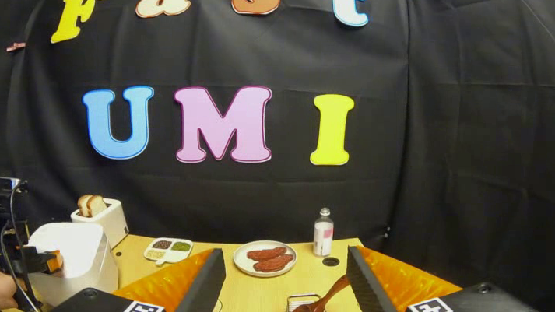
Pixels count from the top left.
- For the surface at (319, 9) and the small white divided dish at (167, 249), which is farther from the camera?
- the surface at (319, 9)
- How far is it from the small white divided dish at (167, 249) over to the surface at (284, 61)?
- 90.7 cm
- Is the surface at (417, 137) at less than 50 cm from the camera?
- nope
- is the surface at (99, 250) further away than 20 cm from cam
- yep
